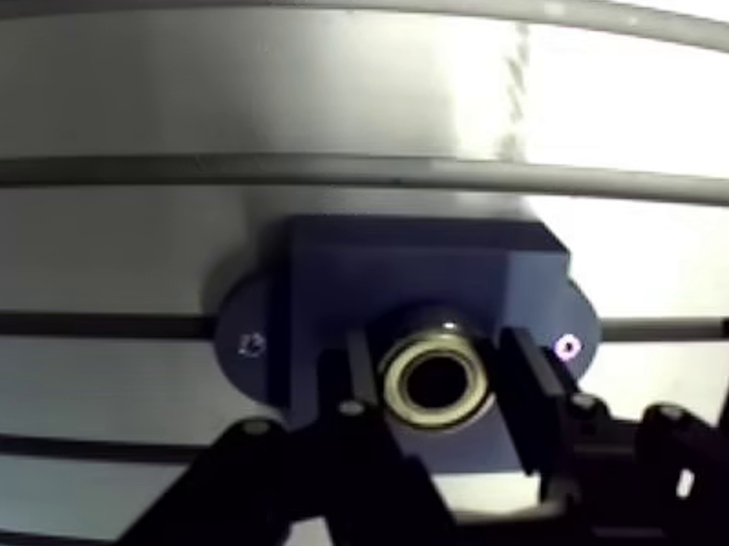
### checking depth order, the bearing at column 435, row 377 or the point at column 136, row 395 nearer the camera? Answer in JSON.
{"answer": "bearing at column 435, row 377"}

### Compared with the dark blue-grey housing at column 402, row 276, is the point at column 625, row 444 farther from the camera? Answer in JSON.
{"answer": false}

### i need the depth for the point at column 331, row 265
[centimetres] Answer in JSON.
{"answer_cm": 18}

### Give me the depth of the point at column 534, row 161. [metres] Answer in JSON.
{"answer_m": 0.20}

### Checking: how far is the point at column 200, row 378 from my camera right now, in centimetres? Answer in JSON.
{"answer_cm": 22}

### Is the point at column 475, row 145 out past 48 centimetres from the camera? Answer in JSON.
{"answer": false}

